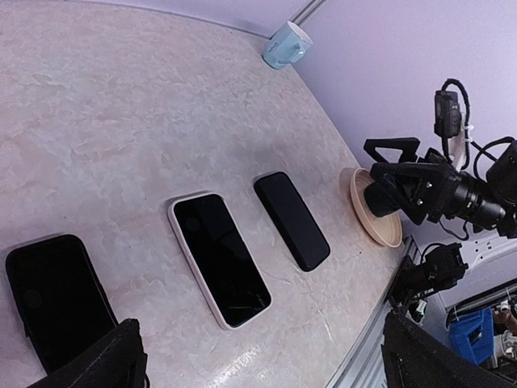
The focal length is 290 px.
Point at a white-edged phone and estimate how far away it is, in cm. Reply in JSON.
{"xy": [218, 255], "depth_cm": 29.9}
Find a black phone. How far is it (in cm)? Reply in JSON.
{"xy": [279, 196], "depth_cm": 42.0}
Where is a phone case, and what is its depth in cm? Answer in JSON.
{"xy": [192, 264], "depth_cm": 27.8}
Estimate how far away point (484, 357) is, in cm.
57.4
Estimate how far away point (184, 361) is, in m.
0.228
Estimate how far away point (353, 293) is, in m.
0.441
